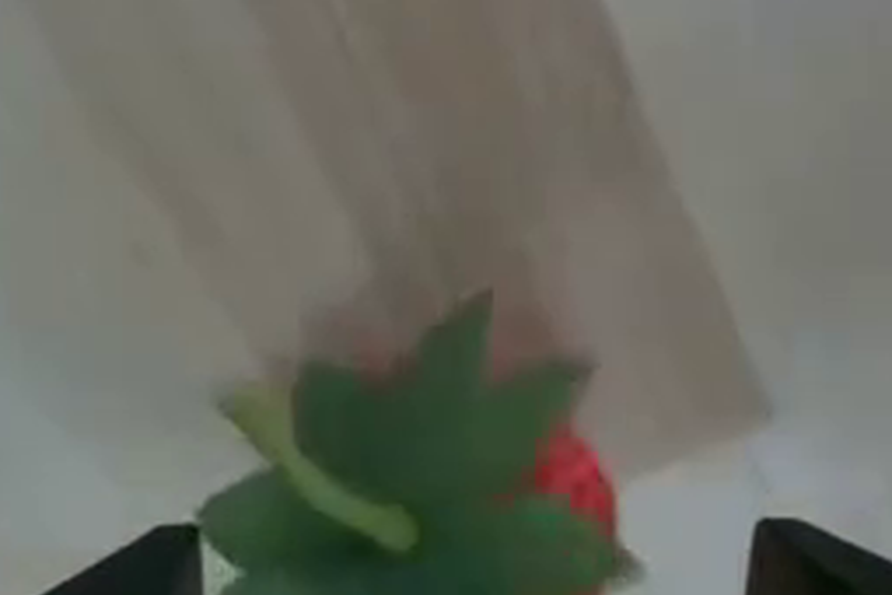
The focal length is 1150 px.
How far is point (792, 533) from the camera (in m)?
0.101
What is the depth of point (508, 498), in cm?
11.8
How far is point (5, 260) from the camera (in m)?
0.112
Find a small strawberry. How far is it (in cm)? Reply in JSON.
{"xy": [414, 537], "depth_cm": 11.9}
